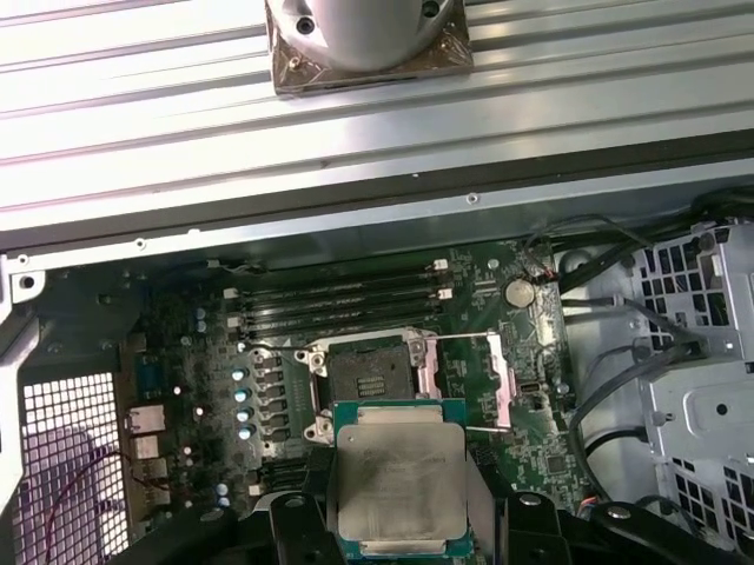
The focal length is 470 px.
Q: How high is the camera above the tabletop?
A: roughly 353 mm
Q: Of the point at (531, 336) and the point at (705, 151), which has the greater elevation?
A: the point at (705, 151)
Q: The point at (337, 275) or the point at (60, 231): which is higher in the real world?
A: the point at (60, 231)
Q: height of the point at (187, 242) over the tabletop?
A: roughly 166 mm
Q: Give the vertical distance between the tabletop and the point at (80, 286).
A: roughly 124 mm
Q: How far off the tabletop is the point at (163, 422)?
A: roughly 45 mm
